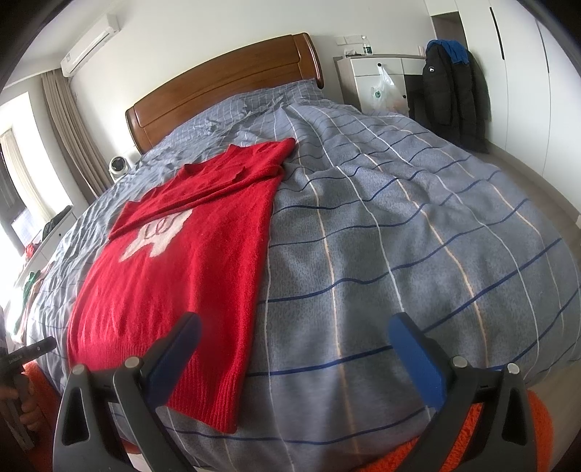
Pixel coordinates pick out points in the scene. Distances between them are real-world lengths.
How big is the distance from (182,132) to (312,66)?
1119mm

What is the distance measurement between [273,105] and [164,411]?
1455mm

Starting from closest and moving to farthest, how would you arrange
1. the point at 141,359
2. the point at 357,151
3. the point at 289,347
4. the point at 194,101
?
the point at 141,359 → the point at 289,347 → the point at 357,151 → the point at 194,101

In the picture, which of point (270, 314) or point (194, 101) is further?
point (194, 101)

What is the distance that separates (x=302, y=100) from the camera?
1.037 metres

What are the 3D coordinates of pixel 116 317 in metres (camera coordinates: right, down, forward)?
(-0.187, 0.072, 0.173)

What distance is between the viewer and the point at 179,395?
119 mm

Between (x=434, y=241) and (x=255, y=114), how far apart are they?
47.59 inches

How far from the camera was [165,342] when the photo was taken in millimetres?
76

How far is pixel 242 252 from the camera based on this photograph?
0.190 metres

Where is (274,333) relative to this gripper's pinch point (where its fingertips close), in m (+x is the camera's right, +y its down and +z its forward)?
(-0.014, 0.020, 0.013)

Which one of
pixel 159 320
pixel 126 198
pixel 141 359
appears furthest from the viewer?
pixel 126 198

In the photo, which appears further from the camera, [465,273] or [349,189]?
[349,189]

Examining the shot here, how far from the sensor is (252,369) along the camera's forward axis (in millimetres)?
130

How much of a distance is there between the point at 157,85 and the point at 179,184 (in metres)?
1.822

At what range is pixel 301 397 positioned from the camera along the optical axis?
0.374 feet

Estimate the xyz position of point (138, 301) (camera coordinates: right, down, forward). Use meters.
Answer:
(-0.155, 0.051, 0.179)

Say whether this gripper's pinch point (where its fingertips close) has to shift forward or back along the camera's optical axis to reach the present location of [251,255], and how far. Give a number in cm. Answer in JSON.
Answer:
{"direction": "forward", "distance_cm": 5.5}

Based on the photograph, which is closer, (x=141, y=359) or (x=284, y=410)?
(x=141, y=359)

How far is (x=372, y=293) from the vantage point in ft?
0.457

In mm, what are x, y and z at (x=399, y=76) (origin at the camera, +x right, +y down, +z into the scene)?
(763, -1245, 1117)

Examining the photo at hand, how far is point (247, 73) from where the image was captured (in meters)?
1.327

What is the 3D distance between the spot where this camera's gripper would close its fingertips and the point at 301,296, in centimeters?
2.6

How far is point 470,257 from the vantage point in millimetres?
120

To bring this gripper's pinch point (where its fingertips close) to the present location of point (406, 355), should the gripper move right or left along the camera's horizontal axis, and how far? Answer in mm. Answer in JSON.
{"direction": "right", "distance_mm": 46}

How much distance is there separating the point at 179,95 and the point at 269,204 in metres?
1.914

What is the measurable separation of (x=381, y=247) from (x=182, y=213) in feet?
0.904
